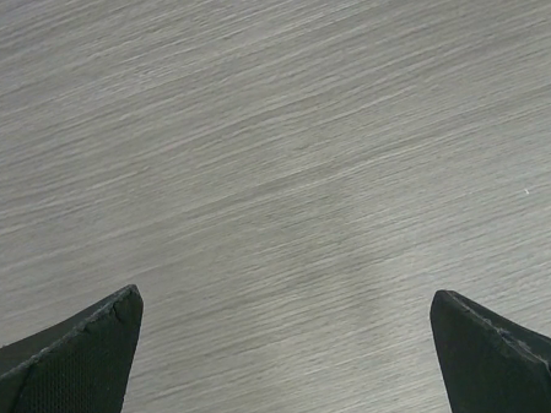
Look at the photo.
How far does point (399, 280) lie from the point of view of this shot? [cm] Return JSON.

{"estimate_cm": 30.7}

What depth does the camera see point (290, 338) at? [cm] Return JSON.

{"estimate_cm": 31.4}

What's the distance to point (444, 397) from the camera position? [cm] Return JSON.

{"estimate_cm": 29.6}

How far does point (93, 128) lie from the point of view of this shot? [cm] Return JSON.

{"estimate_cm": 34.5}

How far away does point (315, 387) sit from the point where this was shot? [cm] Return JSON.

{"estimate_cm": 30.8}

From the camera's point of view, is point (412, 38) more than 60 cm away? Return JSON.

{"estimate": false}

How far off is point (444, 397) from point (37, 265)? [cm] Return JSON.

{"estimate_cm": 29.0}

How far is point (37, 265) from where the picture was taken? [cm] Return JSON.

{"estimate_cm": 34.2}

